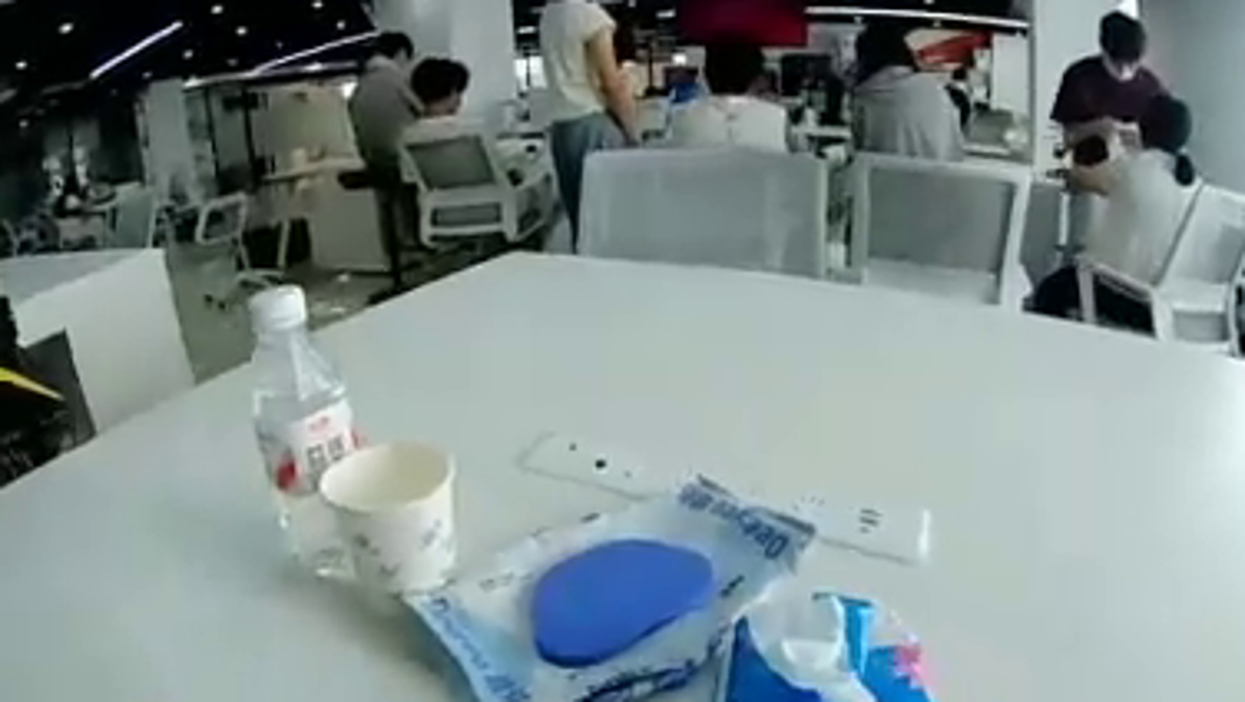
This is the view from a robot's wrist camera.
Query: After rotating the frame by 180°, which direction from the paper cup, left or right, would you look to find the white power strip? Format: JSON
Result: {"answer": "left"}
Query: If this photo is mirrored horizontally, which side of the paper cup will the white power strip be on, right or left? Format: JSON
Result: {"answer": "left"}
